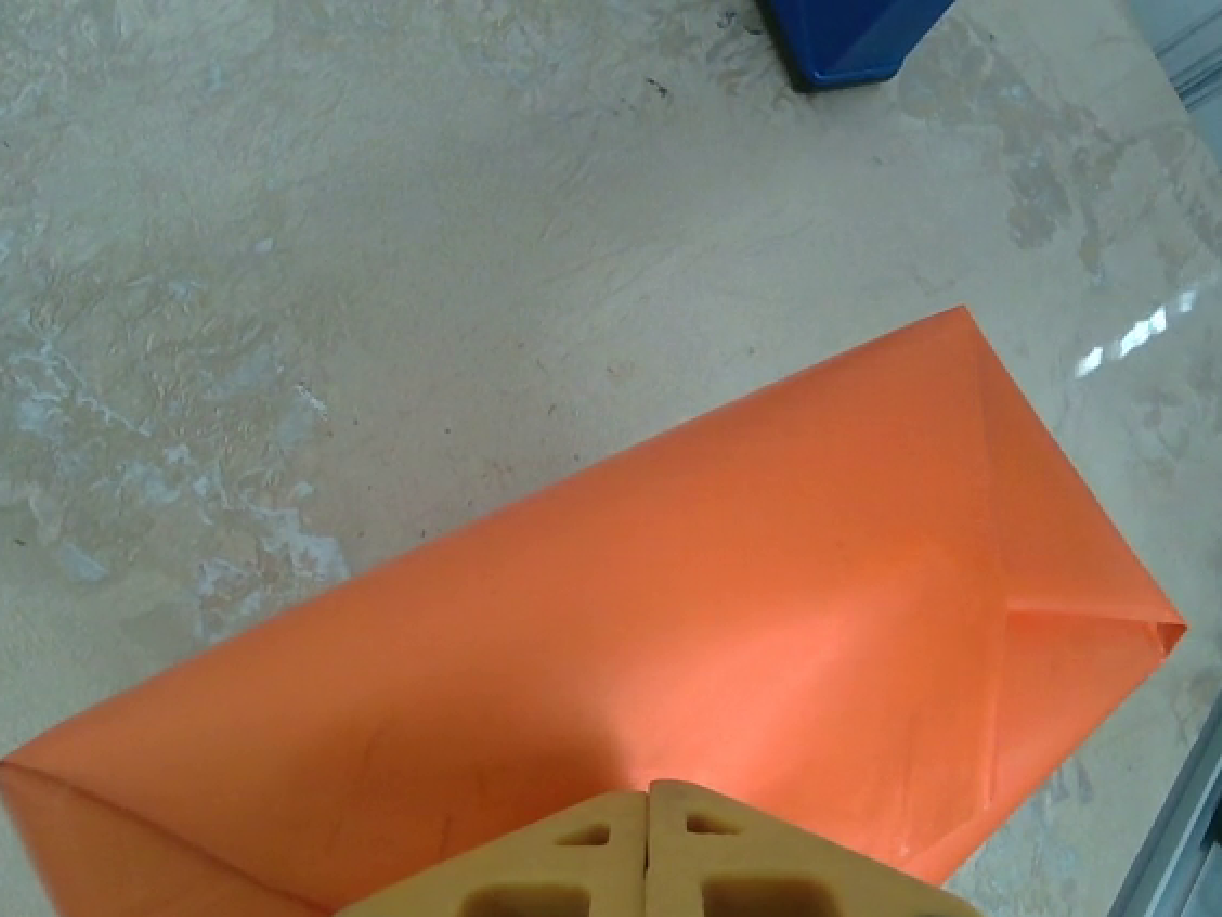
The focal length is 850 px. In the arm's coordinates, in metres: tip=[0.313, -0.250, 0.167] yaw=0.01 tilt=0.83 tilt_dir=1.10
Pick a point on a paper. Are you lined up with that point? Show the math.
Paper: at (670, 588)
Going straight down, the gripper lands at: (381, 770)
Error right in the picture ≈ 0.003 m
Error up in the picture ≈ 0.027 m
Picture right, in the arm's axes = (cos(yaw), sin(yaw)) = (cos(0.01), sin(0.01)) = (1.000, 0.010)
Picture up, in the arm's axes = (-sin(yaw), cos(yaw)) = (-0.010, 1.000)
Move = error right * picture right + error up * picture up = 0.003 * (1.000, 0.010) + 0.027 * (-0.010, 1.000) = (0.003, 0.027) m
Target = tip + move = (0.313, -0.250) + (0.003, 0.027) = (0.316, -0.223) m
Length of the move = sqrt(0.003^2 + 0.027^2) = 0.027 m
Lined up (within 0.02 m)? 0.027 >= 0.02, so no
